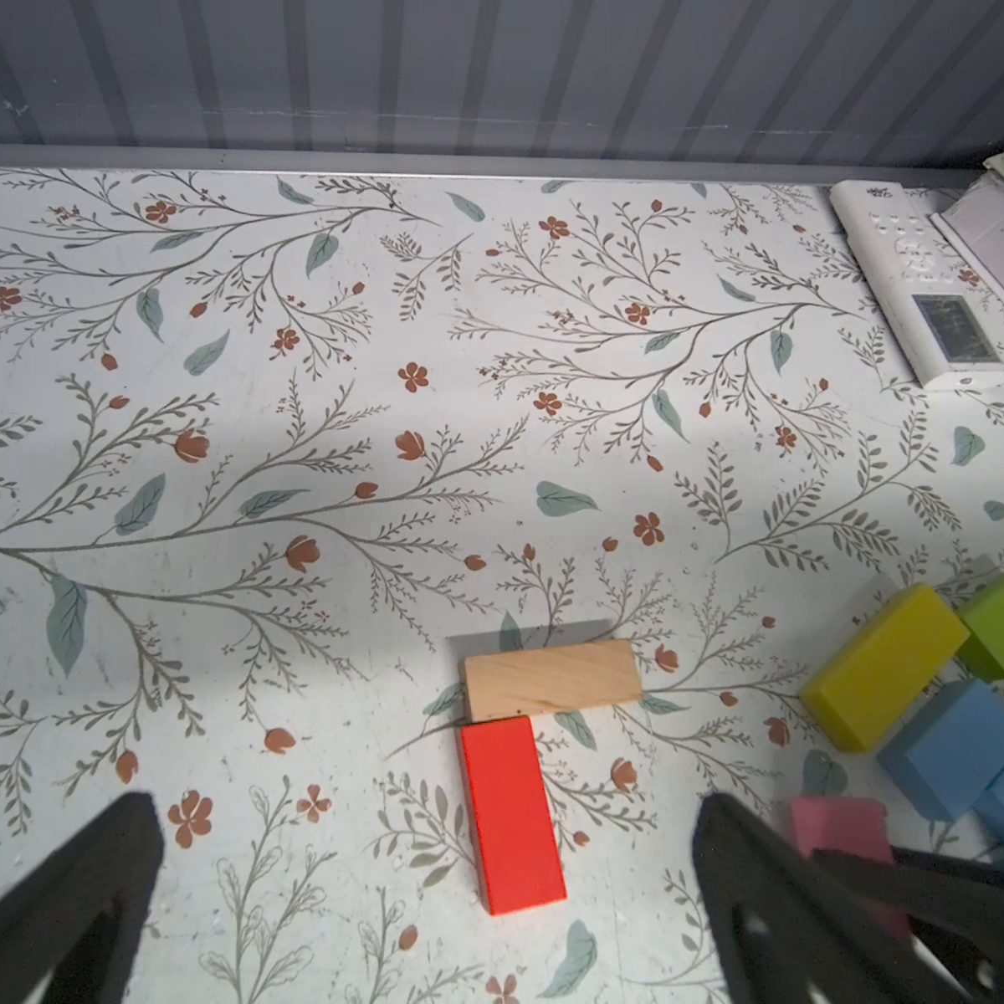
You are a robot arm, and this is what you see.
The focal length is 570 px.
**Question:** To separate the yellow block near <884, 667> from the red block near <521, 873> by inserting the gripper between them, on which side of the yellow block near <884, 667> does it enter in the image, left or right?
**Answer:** Left

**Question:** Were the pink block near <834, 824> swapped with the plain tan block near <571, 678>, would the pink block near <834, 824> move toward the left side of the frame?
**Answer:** Yes

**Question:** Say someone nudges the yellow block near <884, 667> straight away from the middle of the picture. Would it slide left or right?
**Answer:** Right

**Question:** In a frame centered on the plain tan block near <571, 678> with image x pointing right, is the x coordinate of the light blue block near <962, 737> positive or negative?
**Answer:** Positive

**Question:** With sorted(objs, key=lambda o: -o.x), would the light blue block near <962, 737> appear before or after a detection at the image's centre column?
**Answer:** Before

